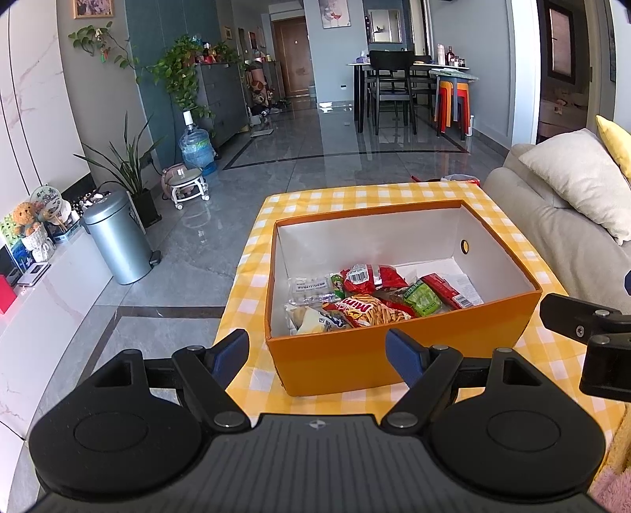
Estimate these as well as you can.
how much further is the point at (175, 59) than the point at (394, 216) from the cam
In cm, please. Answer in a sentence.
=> From the camera, the point at (175, 59) is more distant than the point at (394, 216) by 143 cm.
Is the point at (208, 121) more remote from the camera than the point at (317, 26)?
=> nope
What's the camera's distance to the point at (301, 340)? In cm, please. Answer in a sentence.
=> The range from the camera to the point at (301, 340) is 25 cm.
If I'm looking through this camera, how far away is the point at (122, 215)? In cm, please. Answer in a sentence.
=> From the lens, the point at (122, 215) is about 107 cm away.
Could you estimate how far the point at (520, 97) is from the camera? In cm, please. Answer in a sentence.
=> As far as I can tell, the point at (520, 97) is 159 cm from the camera.
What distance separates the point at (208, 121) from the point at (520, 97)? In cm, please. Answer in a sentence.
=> A straight line from the point at (208, 121) to the point at (520, 97) would be 267 cm long.
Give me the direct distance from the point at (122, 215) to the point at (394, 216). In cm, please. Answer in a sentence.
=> distance from the point at (122, 215) to the point at (394, 216) is roughly 118 cm
